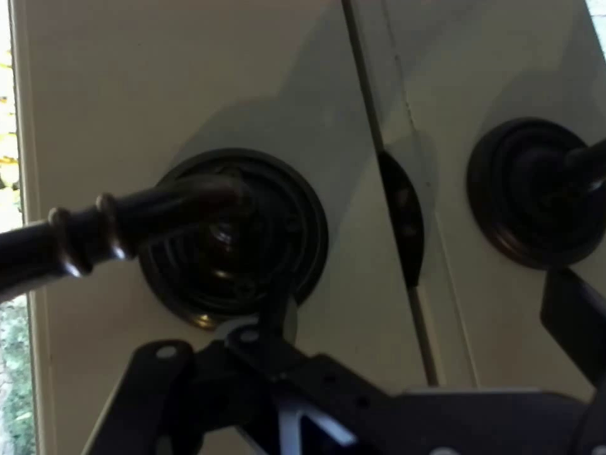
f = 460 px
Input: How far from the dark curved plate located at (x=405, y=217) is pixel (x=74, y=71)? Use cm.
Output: 14.2
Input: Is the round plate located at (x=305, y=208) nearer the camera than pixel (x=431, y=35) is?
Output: Yes
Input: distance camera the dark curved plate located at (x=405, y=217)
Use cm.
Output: 19.0
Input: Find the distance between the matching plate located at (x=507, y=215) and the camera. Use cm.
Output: 18.8
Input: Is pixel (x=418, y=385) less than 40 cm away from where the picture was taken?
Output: Yes
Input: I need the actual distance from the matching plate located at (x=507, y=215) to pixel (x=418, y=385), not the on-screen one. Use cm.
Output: 7.8
